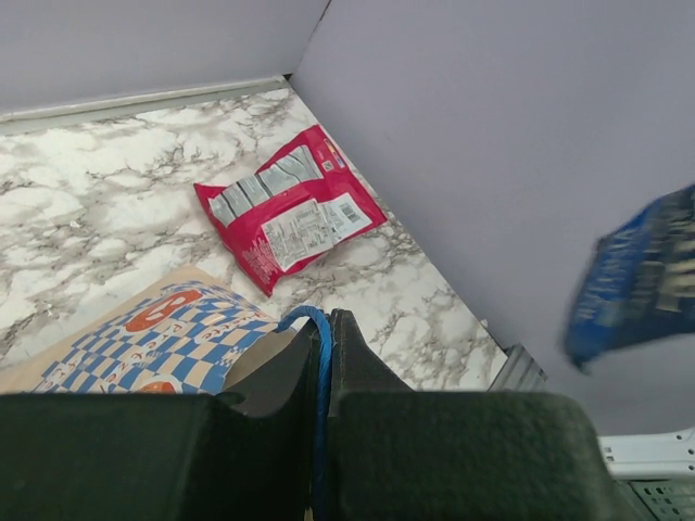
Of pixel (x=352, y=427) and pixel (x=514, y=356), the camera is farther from pixel (x=514, y=356).
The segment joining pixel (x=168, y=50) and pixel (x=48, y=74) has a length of 6.6 inches.
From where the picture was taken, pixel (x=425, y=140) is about 31.4 inches away.
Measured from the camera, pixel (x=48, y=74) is 21.2 inches away.
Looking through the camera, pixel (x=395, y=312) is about 28.8 inches away.
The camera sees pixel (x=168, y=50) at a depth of 25.0 inches.
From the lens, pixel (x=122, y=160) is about 23.3 inches away.
